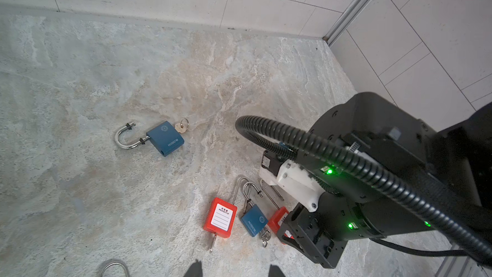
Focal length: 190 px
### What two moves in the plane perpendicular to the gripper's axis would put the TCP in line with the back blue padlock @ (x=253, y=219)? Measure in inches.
Move the gripper 1.4 in to the right and 4.8 in down.

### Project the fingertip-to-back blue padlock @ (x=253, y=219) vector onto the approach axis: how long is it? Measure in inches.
Looks like 6.7 in.

